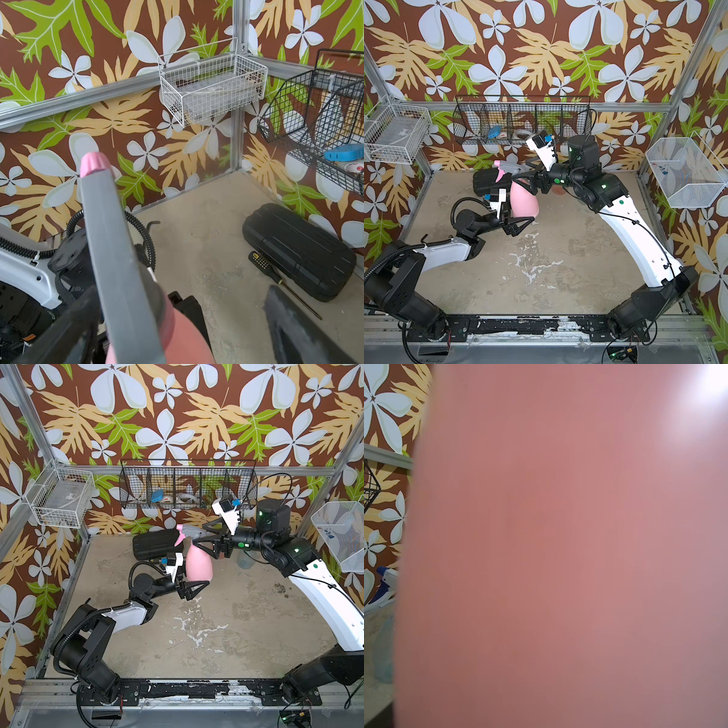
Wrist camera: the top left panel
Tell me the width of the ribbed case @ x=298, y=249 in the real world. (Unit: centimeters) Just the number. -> 14.6
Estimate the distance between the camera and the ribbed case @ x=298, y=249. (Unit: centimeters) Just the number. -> 50.0
